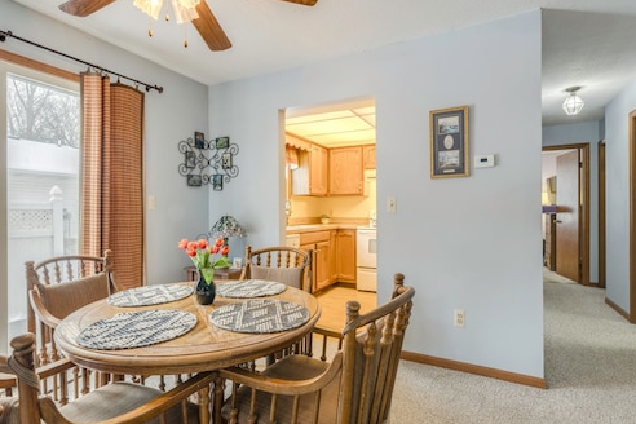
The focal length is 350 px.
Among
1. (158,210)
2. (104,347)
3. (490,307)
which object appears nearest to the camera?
(104,347)

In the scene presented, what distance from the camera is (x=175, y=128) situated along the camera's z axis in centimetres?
319

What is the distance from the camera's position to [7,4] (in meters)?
1.99

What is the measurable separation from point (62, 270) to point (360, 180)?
3844mm

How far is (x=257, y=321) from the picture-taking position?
1.35 metres

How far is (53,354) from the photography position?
158 centimetres

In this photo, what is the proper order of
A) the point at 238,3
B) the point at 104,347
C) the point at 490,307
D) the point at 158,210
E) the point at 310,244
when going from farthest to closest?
1. the point at 310,244
2. the point at 158,210
3. the point at 490,307
4. the point at 238,3
5. the point at 104,347

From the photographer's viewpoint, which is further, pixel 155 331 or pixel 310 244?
pixel 310 244

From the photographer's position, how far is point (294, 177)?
16.7 ft

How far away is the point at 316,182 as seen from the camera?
203 inches

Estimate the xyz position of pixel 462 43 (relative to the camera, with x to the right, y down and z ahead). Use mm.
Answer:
(1016, -1200, 2497)

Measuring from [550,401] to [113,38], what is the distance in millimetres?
3801

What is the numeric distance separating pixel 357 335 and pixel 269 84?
2.77 meters

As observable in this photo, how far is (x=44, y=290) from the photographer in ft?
5.59

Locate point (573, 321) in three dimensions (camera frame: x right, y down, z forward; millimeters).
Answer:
(2548, 1085, 3706)

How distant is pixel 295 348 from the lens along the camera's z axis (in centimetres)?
210

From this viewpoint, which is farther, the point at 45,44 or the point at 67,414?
the point at 45,44

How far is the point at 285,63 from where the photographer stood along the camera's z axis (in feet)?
9.98

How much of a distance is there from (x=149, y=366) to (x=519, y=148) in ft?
7.94

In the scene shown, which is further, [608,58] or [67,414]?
[608,58]

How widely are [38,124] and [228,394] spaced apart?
213 centimetres

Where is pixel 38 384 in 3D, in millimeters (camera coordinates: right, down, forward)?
(-574, 352, 712)

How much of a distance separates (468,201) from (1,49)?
3.11 meters
